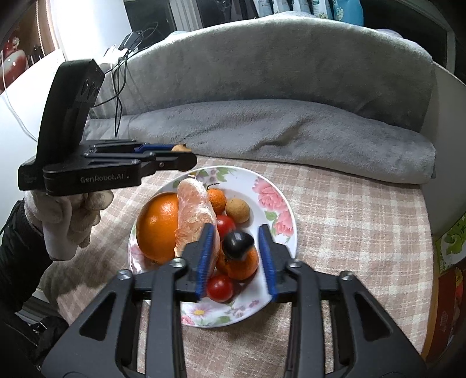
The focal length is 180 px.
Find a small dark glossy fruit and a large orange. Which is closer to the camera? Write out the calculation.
Small dark glossy fruit: pixel (236, 243), depth ≈ 11.9 cm
Large orange: pixel (157, 219), depth ≈ 14.4 cm
Depths: 11.9 < 14.4
Closer to the camera: small dark glossy fruit
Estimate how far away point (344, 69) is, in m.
0.160
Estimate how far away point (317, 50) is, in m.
0.157
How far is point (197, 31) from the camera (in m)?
0.192
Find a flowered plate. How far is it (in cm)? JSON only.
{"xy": [269, 205], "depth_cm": 18.0}
